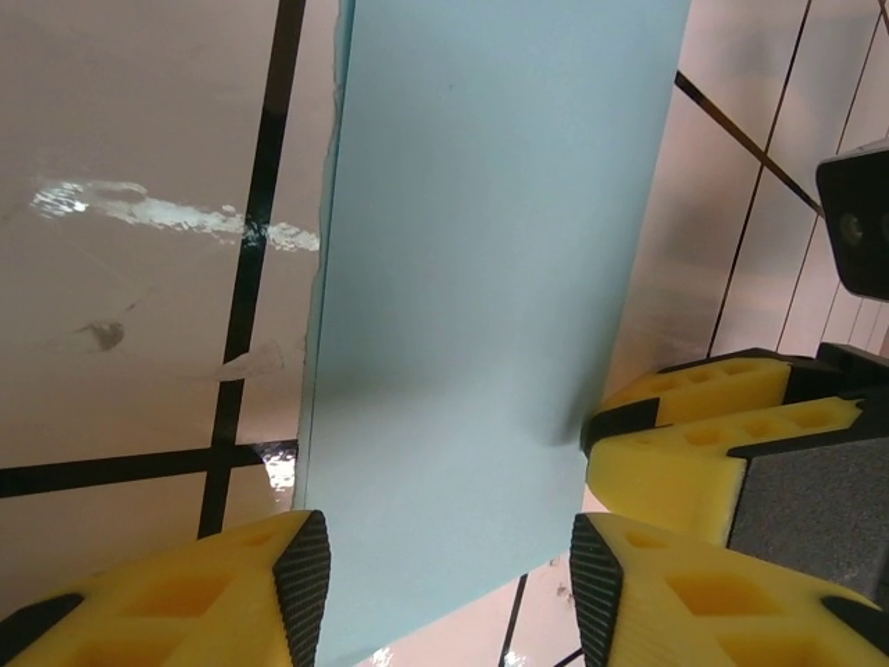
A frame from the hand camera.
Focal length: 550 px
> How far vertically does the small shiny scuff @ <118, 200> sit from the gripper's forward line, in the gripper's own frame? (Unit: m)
0.057 m up
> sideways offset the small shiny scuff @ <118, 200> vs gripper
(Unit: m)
0.042 m left
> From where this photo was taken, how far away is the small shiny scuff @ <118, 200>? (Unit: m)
~0.069 m
